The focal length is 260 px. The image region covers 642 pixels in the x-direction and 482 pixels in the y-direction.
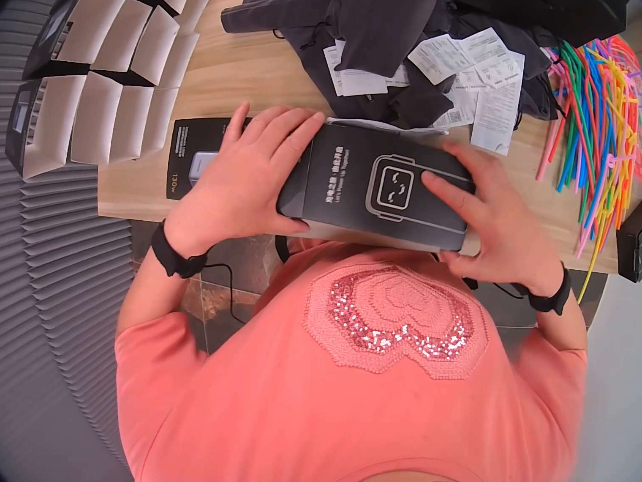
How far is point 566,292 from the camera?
183 millimetres

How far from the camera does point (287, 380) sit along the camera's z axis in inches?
6.29

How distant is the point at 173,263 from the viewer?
215 millimetres

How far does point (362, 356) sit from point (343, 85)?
0.885 feet

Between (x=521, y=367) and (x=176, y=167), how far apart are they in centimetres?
49.3

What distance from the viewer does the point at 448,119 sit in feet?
0.862

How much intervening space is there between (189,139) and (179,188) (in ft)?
0.200

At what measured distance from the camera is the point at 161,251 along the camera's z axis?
217mm

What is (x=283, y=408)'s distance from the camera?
14.4 centimetres

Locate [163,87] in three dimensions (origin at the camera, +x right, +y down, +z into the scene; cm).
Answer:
(-24.4, -23.7, 29.4)

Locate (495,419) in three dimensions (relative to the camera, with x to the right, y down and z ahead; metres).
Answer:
(0.137, 0.141, 0.133)

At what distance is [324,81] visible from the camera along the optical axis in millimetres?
263

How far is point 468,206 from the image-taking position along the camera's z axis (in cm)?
20.2

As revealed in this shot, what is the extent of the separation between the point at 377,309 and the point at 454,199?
118 millimetres

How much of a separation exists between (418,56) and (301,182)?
0.613 feet

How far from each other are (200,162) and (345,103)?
0.177 meters

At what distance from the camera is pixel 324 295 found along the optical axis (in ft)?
0.695

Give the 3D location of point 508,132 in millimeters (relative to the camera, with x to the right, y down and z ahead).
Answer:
(220, -128, 228)
